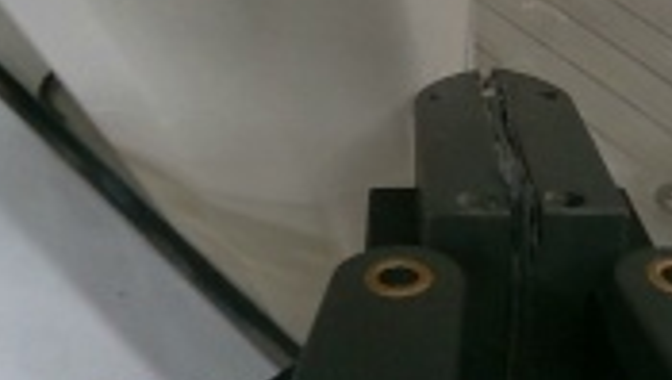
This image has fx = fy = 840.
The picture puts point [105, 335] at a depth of 17.7 cm.
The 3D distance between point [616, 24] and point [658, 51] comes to 1.2 cm.
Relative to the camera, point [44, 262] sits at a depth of 18.5 cm.
